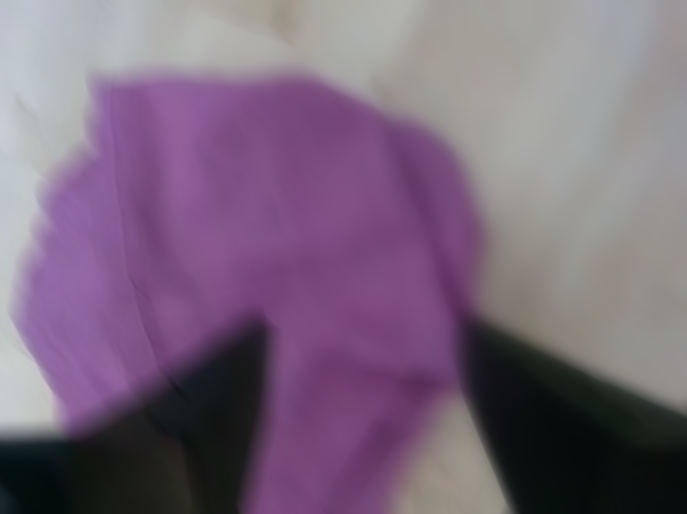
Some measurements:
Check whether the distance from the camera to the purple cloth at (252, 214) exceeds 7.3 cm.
yes
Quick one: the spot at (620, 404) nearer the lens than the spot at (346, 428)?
yes
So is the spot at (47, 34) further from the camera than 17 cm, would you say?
yes
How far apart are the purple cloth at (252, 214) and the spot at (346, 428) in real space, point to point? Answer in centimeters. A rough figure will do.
About 8 cm, straight-line.
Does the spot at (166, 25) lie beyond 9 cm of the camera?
yes
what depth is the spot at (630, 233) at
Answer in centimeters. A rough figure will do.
About 16 cm.
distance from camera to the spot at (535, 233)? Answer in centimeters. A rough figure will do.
Maybe 17 cm.
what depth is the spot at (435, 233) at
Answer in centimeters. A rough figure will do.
16 cm from the camera.
